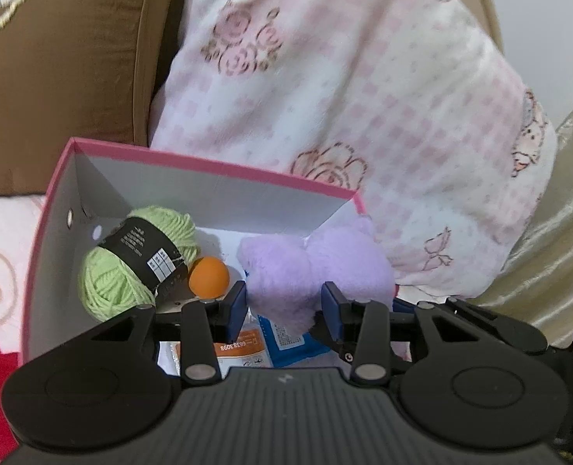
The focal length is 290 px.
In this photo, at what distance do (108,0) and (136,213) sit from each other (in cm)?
19.1

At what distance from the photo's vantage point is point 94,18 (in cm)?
14.6

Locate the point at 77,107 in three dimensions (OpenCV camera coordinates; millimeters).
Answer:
(-183, -107, 187)

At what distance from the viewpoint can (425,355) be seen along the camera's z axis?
0.068 m

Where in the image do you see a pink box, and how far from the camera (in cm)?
[210, 163], 22.9 cm

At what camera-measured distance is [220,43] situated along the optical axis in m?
0.213

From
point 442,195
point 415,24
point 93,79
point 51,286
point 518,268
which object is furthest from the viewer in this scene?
point 518,268

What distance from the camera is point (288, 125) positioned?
0.266 m

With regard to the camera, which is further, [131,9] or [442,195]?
[442,195]

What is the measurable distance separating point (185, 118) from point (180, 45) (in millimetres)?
83

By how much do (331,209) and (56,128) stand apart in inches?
11.81

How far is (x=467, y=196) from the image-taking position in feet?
1.140

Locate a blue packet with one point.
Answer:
[291, 341]

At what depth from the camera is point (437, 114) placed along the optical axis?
274 millimetres

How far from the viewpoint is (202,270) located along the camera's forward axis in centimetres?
24.8

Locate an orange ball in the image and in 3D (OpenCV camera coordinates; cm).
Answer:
(208,278), at (-6.9, 4.1, 25.0)

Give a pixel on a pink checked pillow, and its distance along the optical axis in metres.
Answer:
[338, 117], 0.270 metres

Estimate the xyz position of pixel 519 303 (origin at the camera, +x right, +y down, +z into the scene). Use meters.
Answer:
(0.667, 0.212, 0.613)

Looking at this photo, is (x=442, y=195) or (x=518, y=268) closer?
(x=442, y=195)

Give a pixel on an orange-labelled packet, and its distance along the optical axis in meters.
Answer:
[241,350], 0.237 meters

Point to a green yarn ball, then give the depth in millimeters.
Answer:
[125,268], 184 millimeters

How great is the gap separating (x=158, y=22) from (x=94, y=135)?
0.122 meters

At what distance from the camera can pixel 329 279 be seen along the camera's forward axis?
159mm
